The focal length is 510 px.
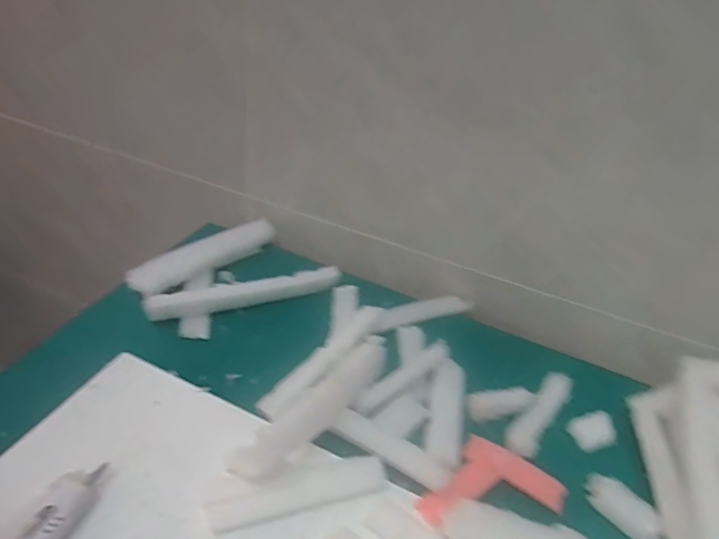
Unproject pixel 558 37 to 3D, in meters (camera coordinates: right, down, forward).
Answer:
(0.208, -0.243, 0.534)

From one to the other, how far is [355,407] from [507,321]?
0.303 metres

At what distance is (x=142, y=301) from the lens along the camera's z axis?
0.576 meters

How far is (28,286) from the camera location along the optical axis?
4.669 feet

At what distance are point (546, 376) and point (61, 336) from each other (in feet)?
1.784

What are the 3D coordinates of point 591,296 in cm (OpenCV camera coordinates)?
(29.2, 3.4, 64.4)

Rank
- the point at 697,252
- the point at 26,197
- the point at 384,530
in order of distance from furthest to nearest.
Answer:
the point at 26,197
the point at 697,252
the point at 384,530

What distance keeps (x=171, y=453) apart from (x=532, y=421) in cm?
35.9

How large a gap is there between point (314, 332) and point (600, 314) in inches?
14.26

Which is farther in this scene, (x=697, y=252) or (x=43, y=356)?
(x=697, y=252)

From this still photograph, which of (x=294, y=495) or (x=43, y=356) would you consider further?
(x=43, y=356)

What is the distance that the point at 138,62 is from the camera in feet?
3.035

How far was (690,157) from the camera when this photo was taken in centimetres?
53.9

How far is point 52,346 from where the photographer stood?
0.537m

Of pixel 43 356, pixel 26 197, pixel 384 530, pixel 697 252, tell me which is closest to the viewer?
pixel 384 530

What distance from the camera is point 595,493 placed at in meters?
0.476

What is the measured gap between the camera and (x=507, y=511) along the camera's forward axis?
0.443 m

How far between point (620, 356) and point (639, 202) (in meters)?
0.204

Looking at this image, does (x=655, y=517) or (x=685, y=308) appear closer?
(x=655, y=517)

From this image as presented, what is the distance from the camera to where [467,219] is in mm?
678

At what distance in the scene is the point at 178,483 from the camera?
1.420ft

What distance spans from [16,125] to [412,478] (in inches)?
39.94

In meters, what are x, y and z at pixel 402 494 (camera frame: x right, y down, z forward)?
(0.038, 0.199, 0.447)
